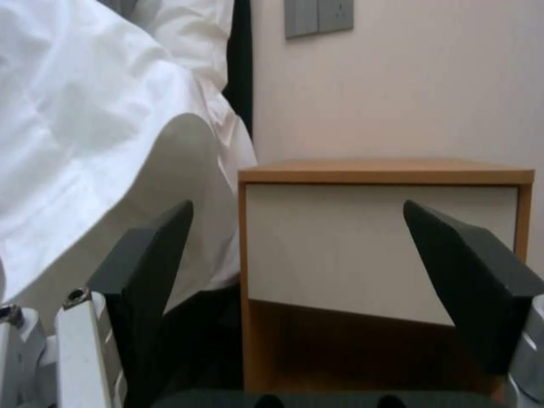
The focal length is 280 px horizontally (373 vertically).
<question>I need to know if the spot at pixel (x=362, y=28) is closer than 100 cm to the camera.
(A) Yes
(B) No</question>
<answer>(A) Yes</answer>
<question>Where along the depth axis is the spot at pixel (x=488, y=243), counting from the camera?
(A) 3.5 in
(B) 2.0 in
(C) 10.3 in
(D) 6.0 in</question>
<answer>(A) 3.5 in</answer>
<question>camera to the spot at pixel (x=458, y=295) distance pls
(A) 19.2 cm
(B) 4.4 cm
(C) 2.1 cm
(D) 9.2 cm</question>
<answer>(D) 9.2 cm</answer>
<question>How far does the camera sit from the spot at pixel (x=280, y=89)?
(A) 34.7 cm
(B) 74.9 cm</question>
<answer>(B) 74.9 cm</answer>
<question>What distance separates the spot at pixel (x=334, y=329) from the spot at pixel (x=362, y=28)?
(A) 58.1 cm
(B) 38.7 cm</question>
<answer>(A) 58.1 cm</answer>
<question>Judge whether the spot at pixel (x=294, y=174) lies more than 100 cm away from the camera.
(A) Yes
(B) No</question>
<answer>(B) No</answer>
